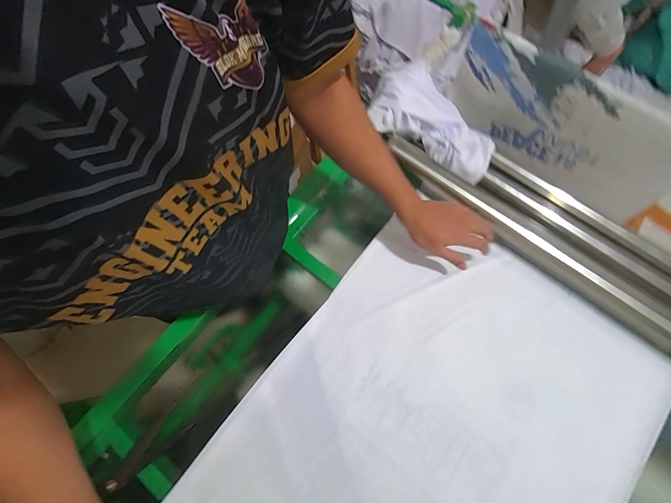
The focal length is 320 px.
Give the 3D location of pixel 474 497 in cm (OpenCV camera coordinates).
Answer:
(23.3, 41.4, 53.2)

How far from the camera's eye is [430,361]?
1.966 feet

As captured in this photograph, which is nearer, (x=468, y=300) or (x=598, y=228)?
(x=468, y=300)

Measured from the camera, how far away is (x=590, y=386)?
0.55 metres

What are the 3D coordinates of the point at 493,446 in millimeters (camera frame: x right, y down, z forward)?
(273, 338, 548)

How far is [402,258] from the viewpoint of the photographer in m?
0.66

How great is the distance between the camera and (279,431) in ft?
1.85

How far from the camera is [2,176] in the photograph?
16.5cm

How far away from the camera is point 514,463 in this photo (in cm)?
54.4

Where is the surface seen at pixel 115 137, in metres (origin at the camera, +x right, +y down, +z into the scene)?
(-0.135, -0.070, 0.194)

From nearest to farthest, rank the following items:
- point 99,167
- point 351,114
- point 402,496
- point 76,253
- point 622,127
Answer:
point 99,167 < point 76,253 < point 351,114 < point 402,496 < point 622,127

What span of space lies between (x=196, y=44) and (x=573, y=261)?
0.74 m

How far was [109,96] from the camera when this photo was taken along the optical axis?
0.18 metres

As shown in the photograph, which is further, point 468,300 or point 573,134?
point 573,134

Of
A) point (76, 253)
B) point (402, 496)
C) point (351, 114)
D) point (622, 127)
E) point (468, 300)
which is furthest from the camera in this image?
point (622, 127)

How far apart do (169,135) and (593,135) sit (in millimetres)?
1001

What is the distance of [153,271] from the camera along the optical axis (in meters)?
0.29

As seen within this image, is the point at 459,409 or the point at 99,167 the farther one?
the point at 459,409

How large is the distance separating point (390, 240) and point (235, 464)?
19.60 inches

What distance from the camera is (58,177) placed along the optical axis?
0.18 m

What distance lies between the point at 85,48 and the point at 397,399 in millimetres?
604

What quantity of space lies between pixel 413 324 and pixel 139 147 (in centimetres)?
54.7

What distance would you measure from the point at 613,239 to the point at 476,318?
44.5 centimetres
